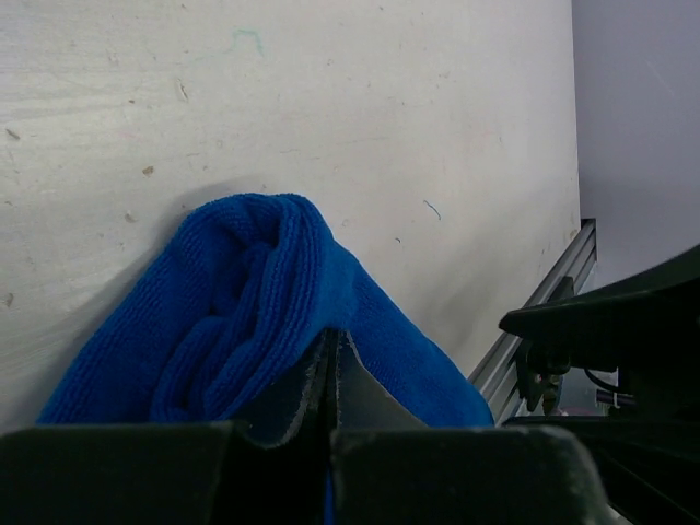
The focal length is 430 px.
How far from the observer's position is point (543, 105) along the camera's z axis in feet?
1.501

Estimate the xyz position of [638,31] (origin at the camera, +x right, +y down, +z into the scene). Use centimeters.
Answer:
(37.4, -31.2, 56.1)

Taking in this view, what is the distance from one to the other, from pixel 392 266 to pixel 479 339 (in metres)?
0.140

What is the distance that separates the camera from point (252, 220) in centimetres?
13.8

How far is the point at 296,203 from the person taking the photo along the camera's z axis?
138mm

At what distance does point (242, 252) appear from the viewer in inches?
5.56

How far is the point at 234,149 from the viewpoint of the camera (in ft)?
0.498

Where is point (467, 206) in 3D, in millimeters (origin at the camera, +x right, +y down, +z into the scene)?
(80, -43, 309)

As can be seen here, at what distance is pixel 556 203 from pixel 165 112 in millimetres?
486

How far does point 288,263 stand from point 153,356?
0.048 m

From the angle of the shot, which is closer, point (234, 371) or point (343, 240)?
point (234, 371)

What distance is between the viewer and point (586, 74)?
60.9cm

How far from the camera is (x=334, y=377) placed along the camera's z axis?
0.327 ft

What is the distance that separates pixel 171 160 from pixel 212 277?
3.9cm

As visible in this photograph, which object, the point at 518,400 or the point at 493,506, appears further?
the point at 518,400

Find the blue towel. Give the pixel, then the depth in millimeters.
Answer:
(263,294), 122 millimeters

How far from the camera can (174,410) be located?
0.120 meters

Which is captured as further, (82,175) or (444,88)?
(444,88)
